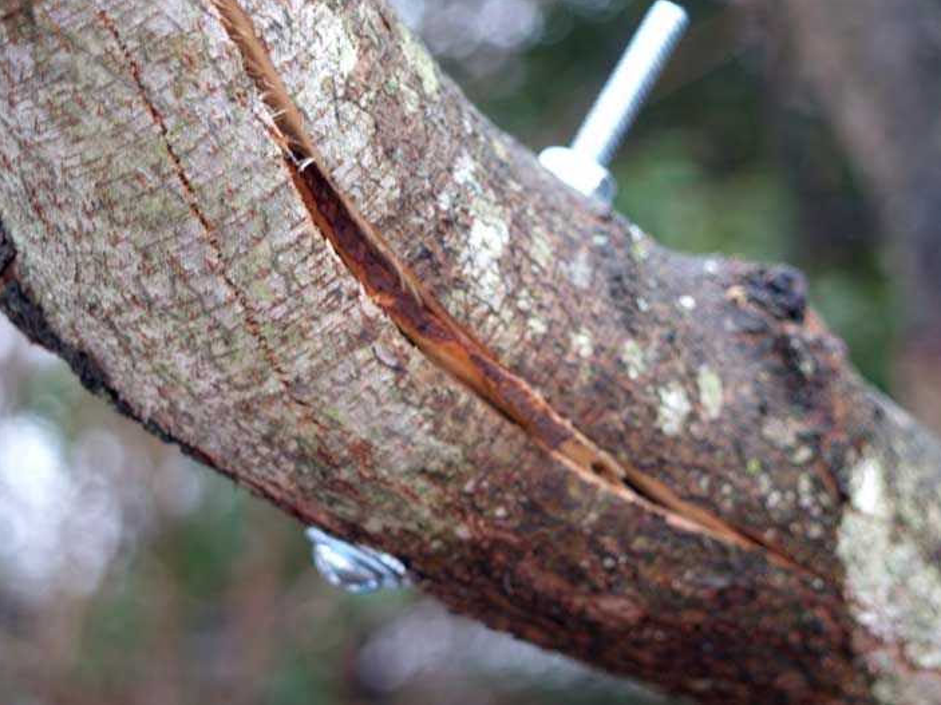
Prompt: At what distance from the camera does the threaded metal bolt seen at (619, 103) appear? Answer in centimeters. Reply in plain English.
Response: I'd say 37.2 cm.

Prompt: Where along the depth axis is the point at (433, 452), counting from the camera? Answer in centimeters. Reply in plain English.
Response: Looks like 30.3 cm.

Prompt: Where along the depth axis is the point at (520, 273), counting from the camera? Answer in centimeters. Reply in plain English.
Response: It's 30.7 cm away.

